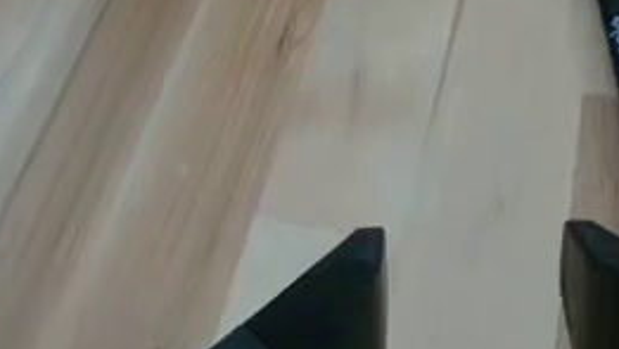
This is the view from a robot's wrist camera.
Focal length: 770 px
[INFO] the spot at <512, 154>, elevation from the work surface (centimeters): 0.0
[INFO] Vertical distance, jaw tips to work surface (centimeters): 9.7
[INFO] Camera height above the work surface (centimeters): 20.1
